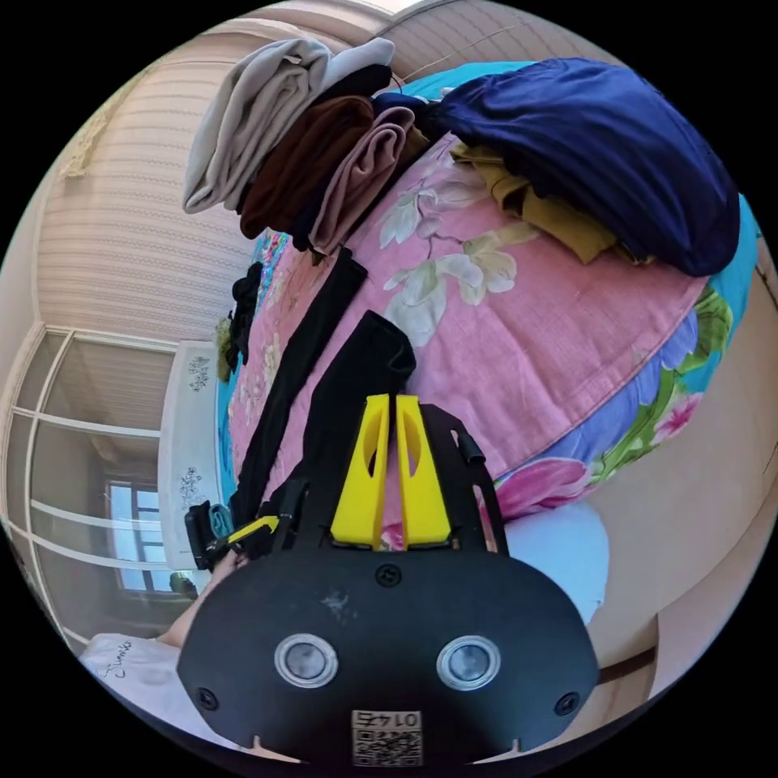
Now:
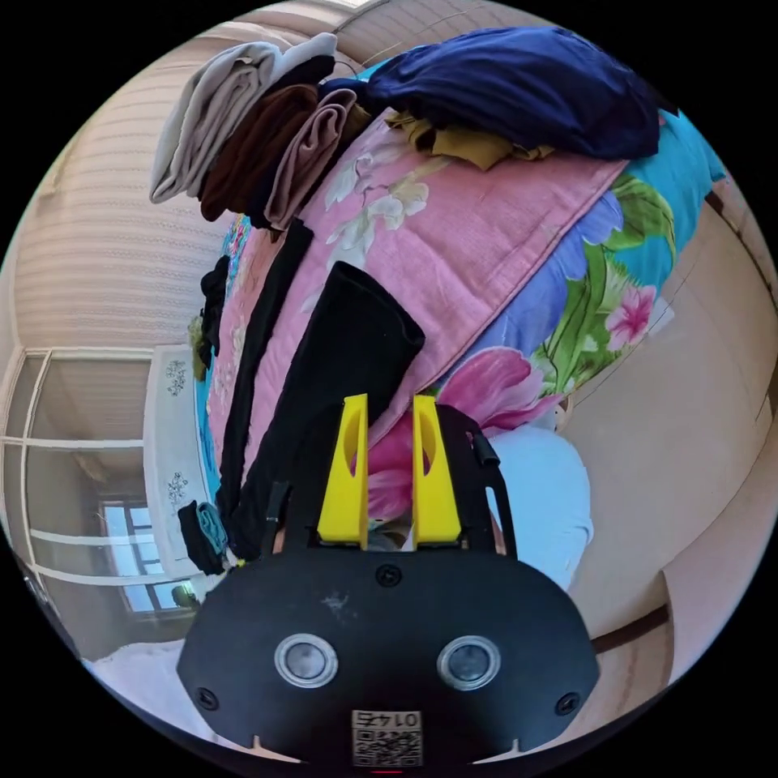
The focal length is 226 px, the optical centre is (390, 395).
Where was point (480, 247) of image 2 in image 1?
[570, 357]
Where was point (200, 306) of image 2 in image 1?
[229, 308]
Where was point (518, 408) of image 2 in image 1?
[564, 495]
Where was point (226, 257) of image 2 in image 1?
[259, 264]
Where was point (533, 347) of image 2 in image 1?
[594, 457]
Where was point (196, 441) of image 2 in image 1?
[214, 439]
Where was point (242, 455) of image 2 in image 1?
[267, 474]
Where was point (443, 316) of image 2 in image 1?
[520, 418]
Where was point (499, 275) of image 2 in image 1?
[584, 390]
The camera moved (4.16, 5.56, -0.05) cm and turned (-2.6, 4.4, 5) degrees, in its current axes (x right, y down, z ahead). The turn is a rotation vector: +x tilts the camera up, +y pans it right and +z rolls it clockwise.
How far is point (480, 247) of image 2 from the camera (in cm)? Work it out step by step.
In image 1: (570, 357)
Lens distortion: too large to triangulate
Estimated depth ≈ 11.9 cm
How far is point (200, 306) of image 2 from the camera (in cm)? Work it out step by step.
In image 1: (229, 308)
Lens distortion: too large to triangulate
Estimated depth ≈ 148.8 cm
